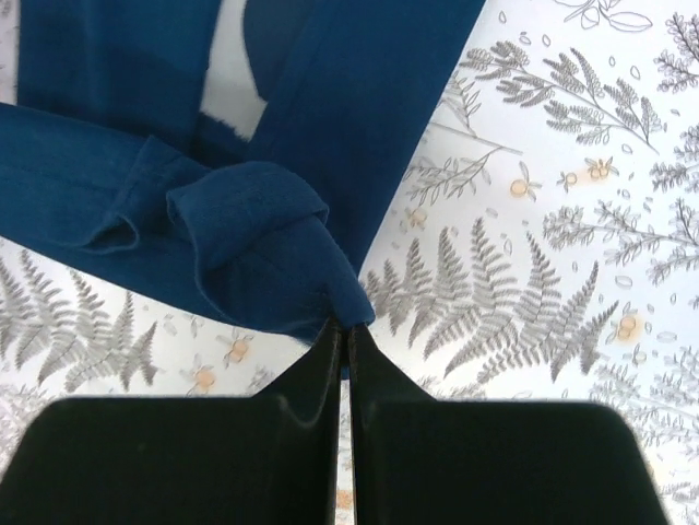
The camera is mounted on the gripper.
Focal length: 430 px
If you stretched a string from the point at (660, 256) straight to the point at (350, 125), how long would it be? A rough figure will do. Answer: 19 cm
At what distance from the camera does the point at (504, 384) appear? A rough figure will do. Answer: 27 cm
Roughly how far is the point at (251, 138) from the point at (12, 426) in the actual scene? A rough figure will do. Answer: 29 cm
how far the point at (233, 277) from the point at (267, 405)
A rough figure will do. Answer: 12 cm
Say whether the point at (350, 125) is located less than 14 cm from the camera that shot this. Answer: nope
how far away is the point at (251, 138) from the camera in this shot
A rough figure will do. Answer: 24 cm
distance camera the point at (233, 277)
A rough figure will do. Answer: 15 cm
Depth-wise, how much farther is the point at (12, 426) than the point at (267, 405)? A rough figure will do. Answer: 29 cm
